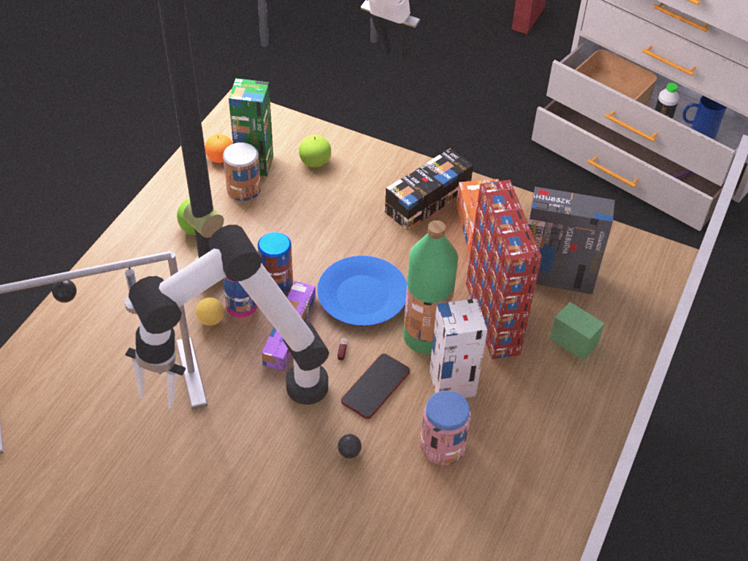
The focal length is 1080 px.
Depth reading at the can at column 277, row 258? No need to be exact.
Measured from the camera, the can at column 277, row 258 is 2.1m away.
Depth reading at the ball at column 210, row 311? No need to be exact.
Measured from the camera, the ball at column 210, row 311 is 2.1m away.
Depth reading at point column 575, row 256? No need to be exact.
Measured from the camera, point column 575, row 256 is 2.1m away.
